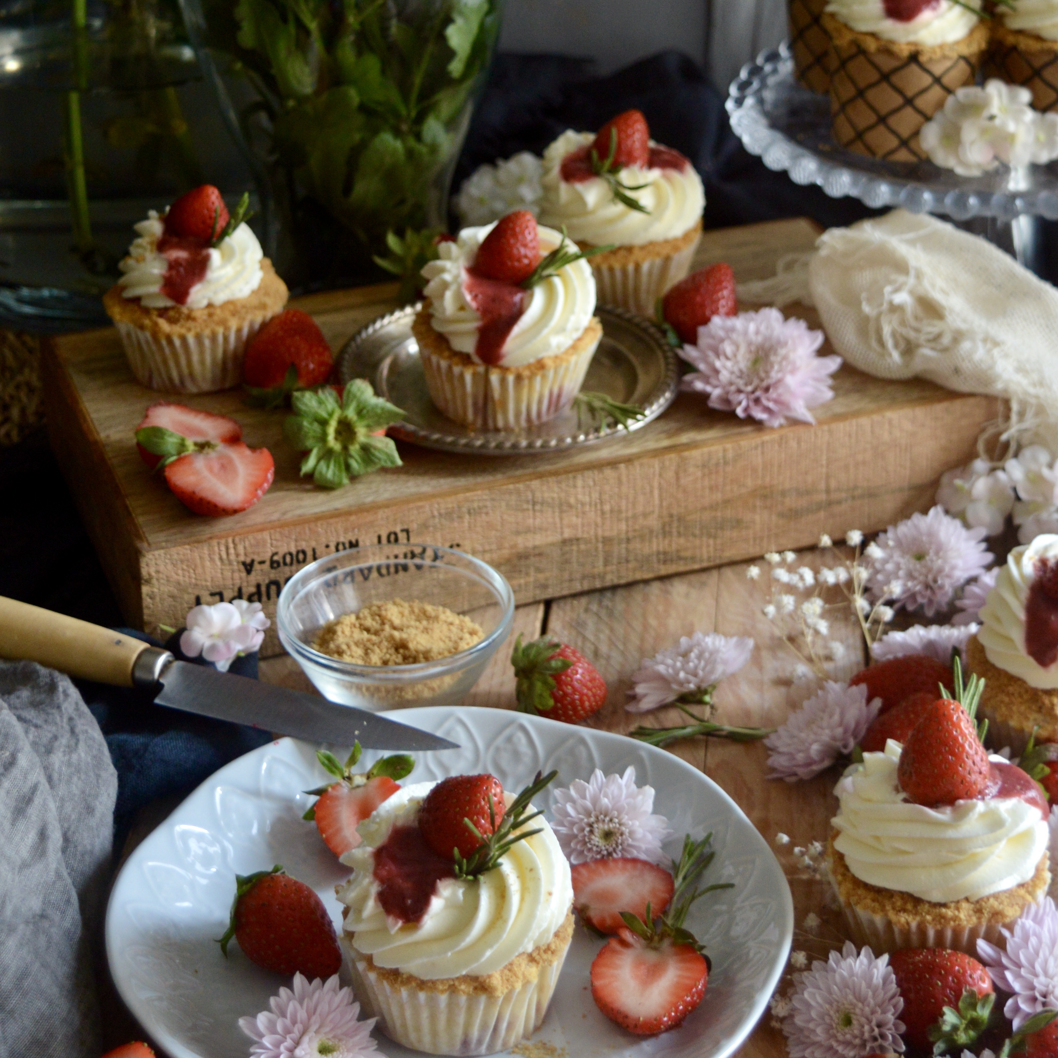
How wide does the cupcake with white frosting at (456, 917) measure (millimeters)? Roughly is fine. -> 71
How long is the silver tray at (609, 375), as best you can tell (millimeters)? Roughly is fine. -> 138
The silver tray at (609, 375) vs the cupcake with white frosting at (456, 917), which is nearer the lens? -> cupcake with white frosting
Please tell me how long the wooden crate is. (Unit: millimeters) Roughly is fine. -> 357
